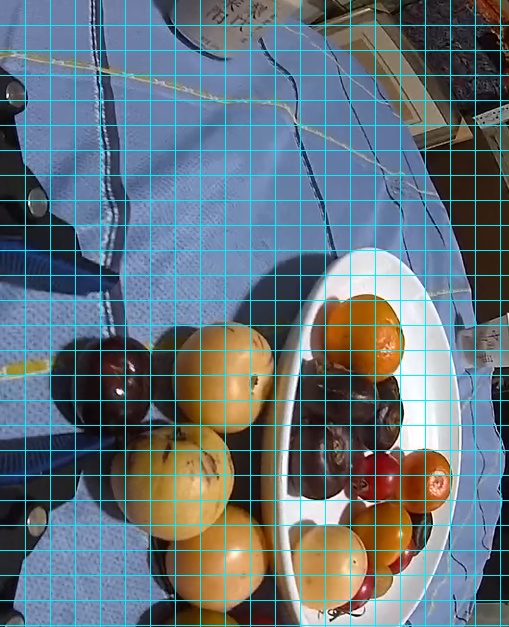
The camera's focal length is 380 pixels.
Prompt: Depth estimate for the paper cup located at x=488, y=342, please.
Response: approx. 16.7 inches

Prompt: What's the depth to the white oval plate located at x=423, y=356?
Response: approx. 11.3 inches

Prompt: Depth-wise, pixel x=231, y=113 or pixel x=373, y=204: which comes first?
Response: pixel x=231, y=113

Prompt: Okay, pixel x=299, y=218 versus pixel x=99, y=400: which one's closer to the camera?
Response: pixel x=99, y=400

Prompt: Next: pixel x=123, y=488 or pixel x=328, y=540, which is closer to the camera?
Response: pixel x=123, y=488

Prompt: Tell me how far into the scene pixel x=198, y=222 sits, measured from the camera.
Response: approx. 6.7 inches

